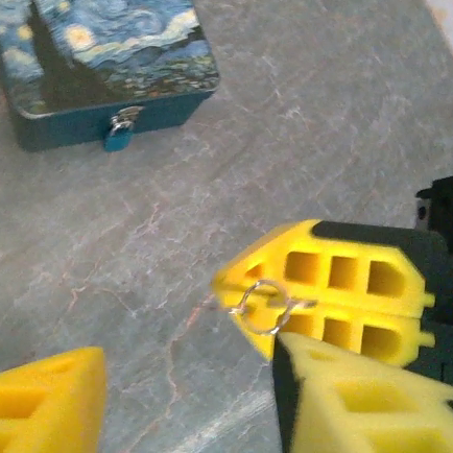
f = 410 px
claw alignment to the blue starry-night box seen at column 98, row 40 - left by 7 cm, up by 5 cm
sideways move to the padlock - left by 6 cm
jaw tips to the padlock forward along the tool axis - 29 cm
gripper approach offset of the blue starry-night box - 28 cm
